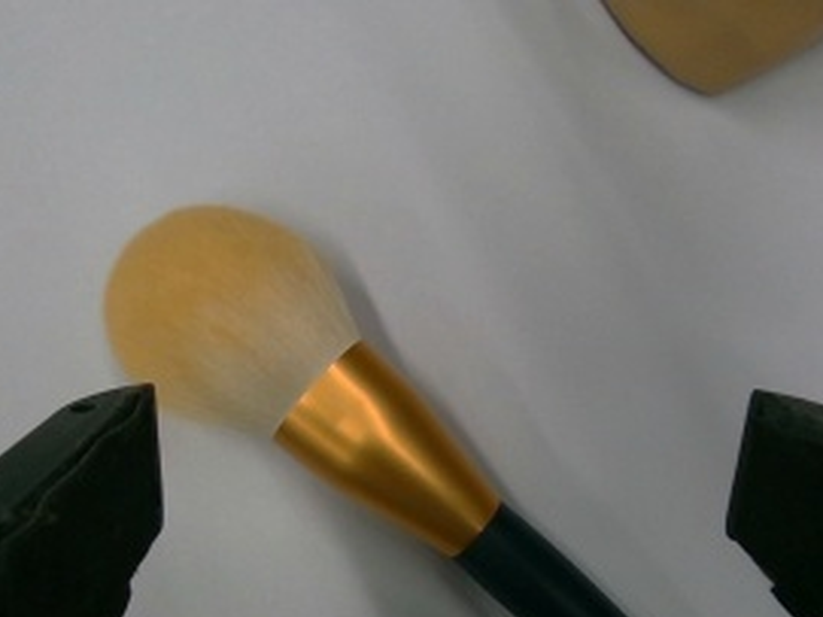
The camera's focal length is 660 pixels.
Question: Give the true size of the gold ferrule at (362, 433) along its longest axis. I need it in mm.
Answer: It comes to about 46 millimeters.

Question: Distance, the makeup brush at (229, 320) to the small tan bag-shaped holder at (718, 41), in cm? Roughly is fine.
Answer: Roughly 13 centimeters in a straight line.

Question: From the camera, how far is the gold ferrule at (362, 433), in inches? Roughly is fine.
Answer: Maybe 5 inches.

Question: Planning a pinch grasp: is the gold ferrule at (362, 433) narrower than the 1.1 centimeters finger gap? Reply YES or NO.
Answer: NO

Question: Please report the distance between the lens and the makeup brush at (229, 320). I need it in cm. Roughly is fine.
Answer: About 13 centimeters.

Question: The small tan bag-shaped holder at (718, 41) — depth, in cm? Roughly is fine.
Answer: It's roughly 15 centimeters from the lens.

